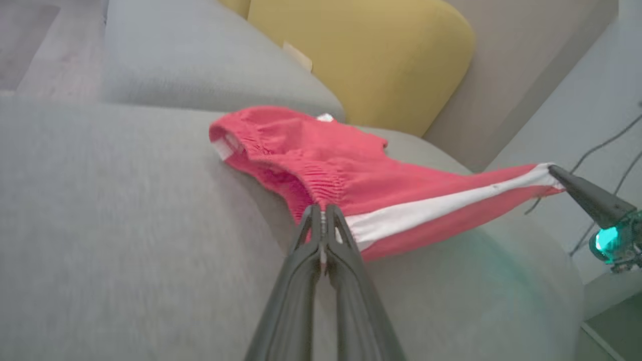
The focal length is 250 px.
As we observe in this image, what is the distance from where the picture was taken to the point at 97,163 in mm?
181

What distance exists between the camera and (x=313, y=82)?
0.740 m

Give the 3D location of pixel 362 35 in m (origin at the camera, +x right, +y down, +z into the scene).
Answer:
(0.126, -0.468, 0.728)

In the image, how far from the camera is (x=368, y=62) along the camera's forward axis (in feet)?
2.357

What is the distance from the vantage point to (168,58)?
465 mm

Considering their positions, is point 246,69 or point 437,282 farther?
point 246,69

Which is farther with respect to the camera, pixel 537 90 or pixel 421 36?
pixel 537 90

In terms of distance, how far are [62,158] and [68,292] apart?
4.52 inches

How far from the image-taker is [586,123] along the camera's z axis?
772mm

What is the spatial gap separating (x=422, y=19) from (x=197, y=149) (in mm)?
663

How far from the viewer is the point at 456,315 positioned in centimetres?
21.1

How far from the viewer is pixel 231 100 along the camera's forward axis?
50.7 cm

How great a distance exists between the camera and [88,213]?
14.9 centimetres

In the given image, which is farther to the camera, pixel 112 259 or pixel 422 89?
pixel 422 89

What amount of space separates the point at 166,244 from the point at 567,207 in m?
1.181

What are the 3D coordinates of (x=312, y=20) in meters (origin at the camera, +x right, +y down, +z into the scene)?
(-0.031, -0.639, 0.904)

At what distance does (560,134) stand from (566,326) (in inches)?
33.60

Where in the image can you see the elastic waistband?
(301, 185)
